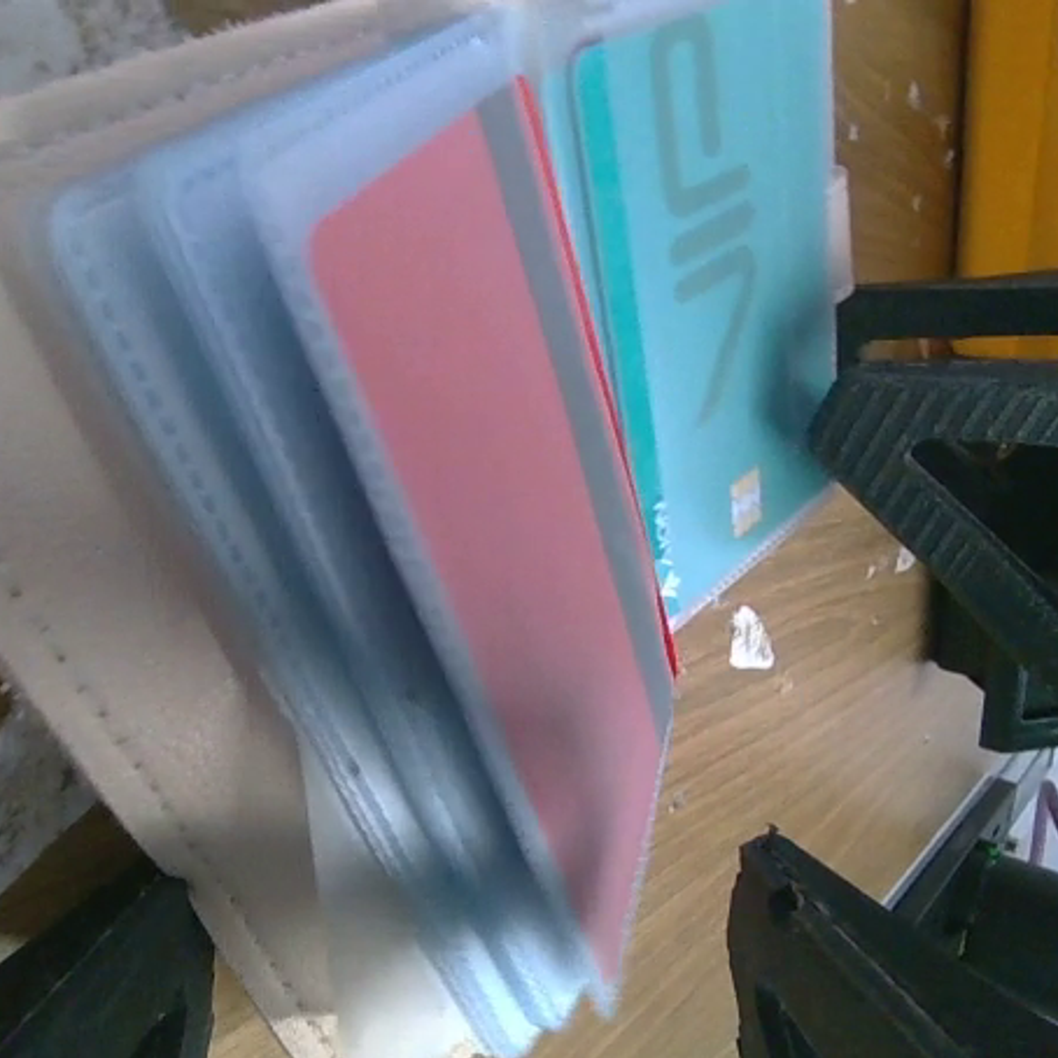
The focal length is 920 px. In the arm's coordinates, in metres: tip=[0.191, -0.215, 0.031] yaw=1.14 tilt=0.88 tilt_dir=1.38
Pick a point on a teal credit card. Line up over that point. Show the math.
Teal credit card: pixel (688, 127)
Going straight down, the gripper lands at: (319, 820)
Gap right in the picture ~ 0.057 m
Gap up in the picture ~ 0.084 m
Picture right, in the arm's axes = (cos(yaw), sin(yaw)) = (cos(1.14), sin(1.14)) = (0.418, 0.909)
Picture up, in the arm's axes = (-sin(yaw), cos(yaw)) = (-0.909, 0.418)
Move = gap right * picture right + gap up * picture up = 0.057 * (0.418, 0.909) + 0.084 * (-0.909, 0.418) = (-0.053, 0.087) m
New position = tip + move = (0.191, -0.215) + (-0.053, 0.087) = (0.138, -0.128) m
Length of the move = sqrt((-0.053)**2 + 0.087**2) = 0.102 m
Lined up before the move (within 0.02 m)? 0.102 >= 0.02, so no
